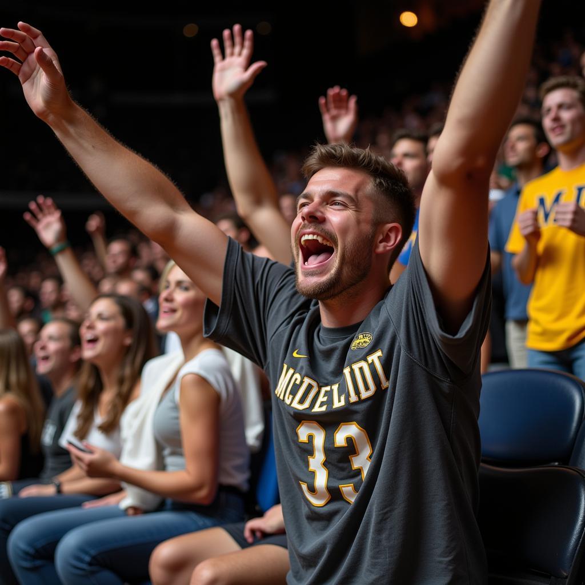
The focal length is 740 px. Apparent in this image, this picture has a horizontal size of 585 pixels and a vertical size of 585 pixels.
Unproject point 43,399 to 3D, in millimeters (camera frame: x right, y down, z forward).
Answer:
(-1390, 597, 4137)

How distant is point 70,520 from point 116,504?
20 centimetres

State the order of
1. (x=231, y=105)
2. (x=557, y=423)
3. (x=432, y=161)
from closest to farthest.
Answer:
(x=432, y=161) < (x=557, y=423) < (x=231, y=105)

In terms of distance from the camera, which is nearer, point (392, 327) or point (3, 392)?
point (392, 327)

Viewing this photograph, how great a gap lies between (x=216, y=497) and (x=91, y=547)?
41 cm

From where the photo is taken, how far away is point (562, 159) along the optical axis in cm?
299

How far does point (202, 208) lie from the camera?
13203 millimetres

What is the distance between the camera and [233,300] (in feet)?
6.02

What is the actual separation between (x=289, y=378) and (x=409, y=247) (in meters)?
1.30

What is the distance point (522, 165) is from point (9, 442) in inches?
113

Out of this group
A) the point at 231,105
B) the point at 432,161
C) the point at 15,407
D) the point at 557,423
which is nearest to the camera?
the point at 432,161

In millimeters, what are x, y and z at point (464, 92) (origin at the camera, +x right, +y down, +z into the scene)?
(281, -327, 1211)

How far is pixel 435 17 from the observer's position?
498 inches

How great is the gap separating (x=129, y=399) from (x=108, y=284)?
6.00 feet

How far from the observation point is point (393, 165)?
175 cm

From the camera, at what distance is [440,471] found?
1.41 metres

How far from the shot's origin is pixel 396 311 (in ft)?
4.88

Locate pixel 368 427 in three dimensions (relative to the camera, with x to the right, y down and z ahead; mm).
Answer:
(152, 269, 1483)

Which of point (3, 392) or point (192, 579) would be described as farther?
point (3, 392)

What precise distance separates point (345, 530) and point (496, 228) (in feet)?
7.85

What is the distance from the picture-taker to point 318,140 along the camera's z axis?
196cm

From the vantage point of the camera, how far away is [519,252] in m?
3.07

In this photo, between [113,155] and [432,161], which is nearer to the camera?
[432,161]
